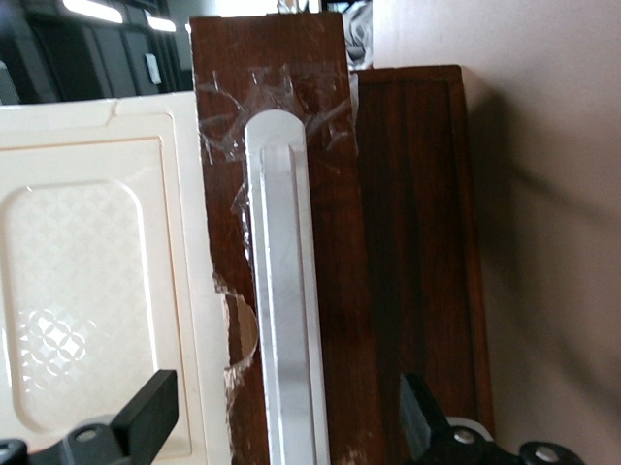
Prompt: Is the long white bar handle seen at (x=283, y=292) more distant from the camera than 15 inches?
Response: no

Prompt: Checking: how far is the cream panel seen at (x=92, y=281) from my camera right now? Use a full sentence.
Response: Seen from the camera, the cream panel seen at (x=92, y=281) lies at a depth of 12.1 inches.

Prompt: Say how far the cream panel seen at (x=92, y=281) is from the long white bar handle seen at (x=283, y=292). Use a full sentence.
Response: Measured in 3D, the distance from the cream panel seen at (x=92, y=281) to the long white bar handle seen at (x=283, y=292) is 8.9 inches.

Prompt: Tell me the distance between the spot at (x=523, y=402) and the spot at (x=314, y=171). Use a full sentence.
Response: Between the spot at (x=523, y=402) and the spot at (x=314, y=171), the distance is 8.6 inches.

